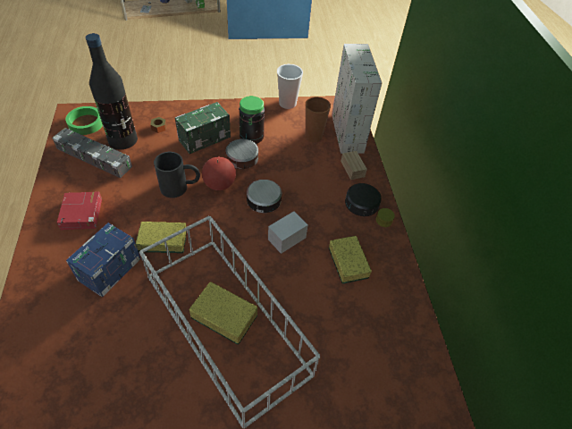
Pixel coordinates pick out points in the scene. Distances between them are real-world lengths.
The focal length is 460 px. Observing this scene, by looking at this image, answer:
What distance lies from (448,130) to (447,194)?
14.6 cm

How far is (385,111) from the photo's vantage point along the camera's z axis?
1.454 m

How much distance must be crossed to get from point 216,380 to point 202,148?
63.1cm

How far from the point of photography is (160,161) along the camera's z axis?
43.10 inches

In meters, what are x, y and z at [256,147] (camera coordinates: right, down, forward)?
(-0.076, -0.174, 1.198)

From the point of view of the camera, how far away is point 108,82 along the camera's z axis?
1.064m

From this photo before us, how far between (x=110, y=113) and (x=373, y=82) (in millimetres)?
637

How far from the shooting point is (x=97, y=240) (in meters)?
0.936

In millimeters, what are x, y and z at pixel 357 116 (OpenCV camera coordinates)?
(181, -246, 1154)

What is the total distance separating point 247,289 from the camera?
3.181 ft

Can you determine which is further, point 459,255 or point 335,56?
point 335,56

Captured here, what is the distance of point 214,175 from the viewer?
1.089m

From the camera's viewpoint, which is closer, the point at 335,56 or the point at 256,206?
the point at 256,206

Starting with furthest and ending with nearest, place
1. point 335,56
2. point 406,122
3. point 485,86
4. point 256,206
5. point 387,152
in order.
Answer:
point 335,56 → point 387,152 → point 406,122 → point 256,206 → point 485,86

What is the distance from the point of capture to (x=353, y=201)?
3.613 ft

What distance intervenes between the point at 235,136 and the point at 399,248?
0.541 metres

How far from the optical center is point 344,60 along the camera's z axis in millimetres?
1172
